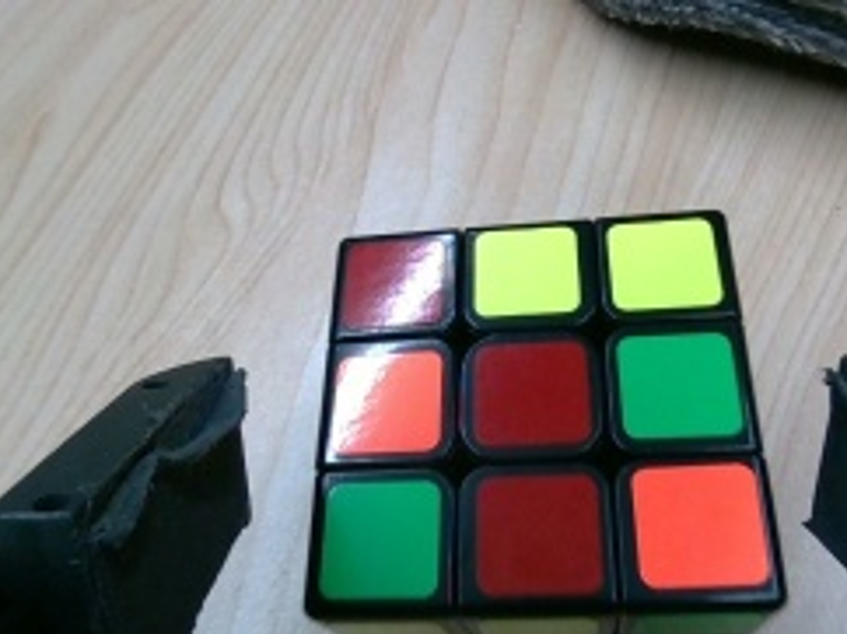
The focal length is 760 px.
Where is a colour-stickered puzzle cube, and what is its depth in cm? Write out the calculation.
Position in the image: (544, 534)
Endpoints: (321, 466), (757, 435)
Apparent size = √((757 - 321)² + (466 - 435)²) = 437 px
Actual size ≈ 5.0 cm
Distance = focal length · actual size / apparent size = 760 · 5.0 / 437 = 8.7 cm
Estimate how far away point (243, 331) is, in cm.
17.8
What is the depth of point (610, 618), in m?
0.091
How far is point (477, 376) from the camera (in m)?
0.091
